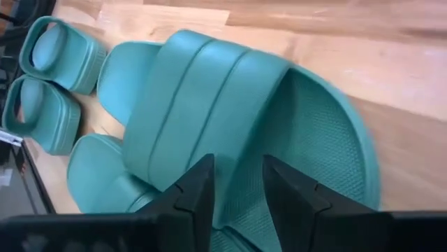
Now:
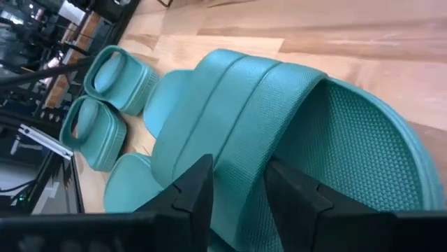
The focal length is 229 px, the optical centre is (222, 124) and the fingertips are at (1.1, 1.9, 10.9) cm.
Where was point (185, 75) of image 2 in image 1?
[137, 49]
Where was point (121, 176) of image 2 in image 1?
[83, 158]
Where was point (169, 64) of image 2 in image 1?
[117, 37]
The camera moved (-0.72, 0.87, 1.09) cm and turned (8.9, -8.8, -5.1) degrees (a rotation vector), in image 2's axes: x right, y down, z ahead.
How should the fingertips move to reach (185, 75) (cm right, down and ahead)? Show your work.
Match in image 1: (137, 49)
Lens distortion: small
Corrected for the turn = (137, 49) rotated by (-8.9, 8.8, 5.1) degrees = (182, 84)
Parallax in y = 84 - 75 = 9 px, too small to triangulate
Depth ≈ 22.4 cm
Right of the camera = (x - centre x) · depth / focal length = (185 - 222) · 22.4 / 229 = -3.6 cm
Down from the camera = (y - centre y) · depth / focal length = (75 - 124) · 22.4 / 229 = -4.8 cm
From the fingertips = (right, down, depth) - fingertips = (-3.6, -4.8, 22.4) - (1.1, 1.9, 10.9) = (-4.7, -6.7, 11.5) cm
Between the fingers? no
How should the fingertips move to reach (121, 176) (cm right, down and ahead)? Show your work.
Match in image 1: (83, 158)
Lens distortion: small
Corrected for the turn = (83, 158) rotated by (-8.9, 8.8, 5.1) degrees = (120, 181)
Parallax in y = 181 - 176 = 5 px, too small to triangulate
Depth ≈ 24.7 cm
Right of the camera = (x - centre x) · depth / focal length = (121 - 222) · 24.7 / 229 = -10.9 cm
Down from the camera = (y - centre y) · depth / focal length = (176 - 124) · 24.7 / 229 = 5.6 cm
From the fingertips = (right, down, depth) - fingertips = (-10.9, 5.6, 24.7) - (1.1, 1.9, 10.9) = (-12.0, 3.7, 13.8) cm
Between the fingers? no
